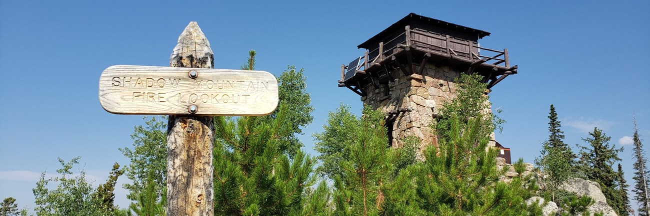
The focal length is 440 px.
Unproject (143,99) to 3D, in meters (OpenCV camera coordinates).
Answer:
(-1.29, -0.06, 3.11)

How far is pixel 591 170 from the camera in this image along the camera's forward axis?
28234 millimetres

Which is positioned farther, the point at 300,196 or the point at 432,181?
the point at 432,181

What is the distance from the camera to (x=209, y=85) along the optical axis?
3.17 m

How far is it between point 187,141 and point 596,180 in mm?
30717

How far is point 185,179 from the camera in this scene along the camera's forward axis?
3.08 m

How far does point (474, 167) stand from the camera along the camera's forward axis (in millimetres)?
5617

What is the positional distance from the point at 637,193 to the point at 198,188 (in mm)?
36622

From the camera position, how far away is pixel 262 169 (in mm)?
4281

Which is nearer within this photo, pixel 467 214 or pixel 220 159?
pixel 220 159

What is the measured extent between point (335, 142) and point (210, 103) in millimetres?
14199

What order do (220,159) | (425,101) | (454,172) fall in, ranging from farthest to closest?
(425,101), (454,172), (220,159)

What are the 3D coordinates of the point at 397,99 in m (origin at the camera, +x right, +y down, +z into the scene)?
(2.93, -0.36, 17.80)

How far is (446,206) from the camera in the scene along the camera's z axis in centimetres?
545

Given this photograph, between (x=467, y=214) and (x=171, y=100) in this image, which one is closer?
(x=171, y=100)

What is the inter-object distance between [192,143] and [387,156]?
2.54 metres

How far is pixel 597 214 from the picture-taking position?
7.46 meters

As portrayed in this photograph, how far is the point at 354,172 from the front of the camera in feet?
15.9

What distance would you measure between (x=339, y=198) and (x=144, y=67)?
259 cm

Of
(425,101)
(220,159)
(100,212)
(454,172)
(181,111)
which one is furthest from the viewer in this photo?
(425,101)

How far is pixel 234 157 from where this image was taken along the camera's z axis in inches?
174

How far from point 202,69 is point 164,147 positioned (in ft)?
54.2

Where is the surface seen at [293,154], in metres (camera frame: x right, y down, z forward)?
(-1.00, 1.46, 13.82)
